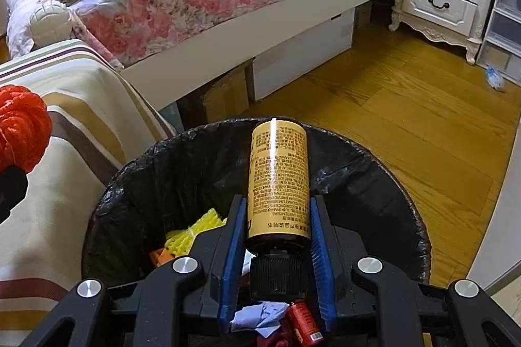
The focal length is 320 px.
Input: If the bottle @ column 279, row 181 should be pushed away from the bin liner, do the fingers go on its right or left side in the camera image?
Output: left
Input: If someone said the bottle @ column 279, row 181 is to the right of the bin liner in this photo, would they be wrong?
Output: no
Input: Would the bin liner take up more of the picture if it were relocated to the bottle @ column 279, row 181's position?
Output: yes
